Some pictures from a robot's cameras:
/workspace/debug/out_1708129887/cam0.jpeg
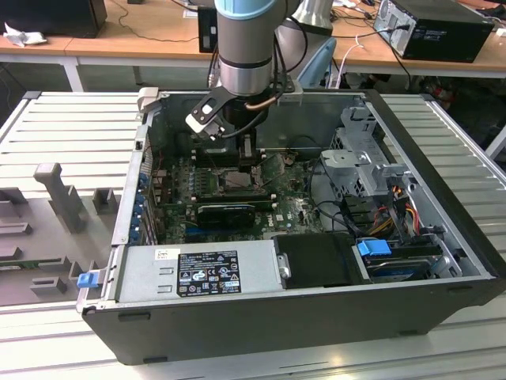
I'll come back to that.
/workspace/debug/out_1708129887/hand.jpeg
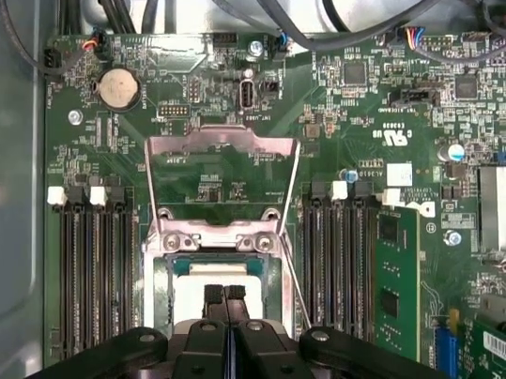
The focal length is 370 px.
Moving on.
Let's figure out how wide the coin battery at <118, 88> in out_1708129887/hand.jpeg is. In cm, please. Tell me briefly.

The estimated width of the coin battery at <118, 88> in out_1708129887/hand.jpeg is 2.4 centimeters.

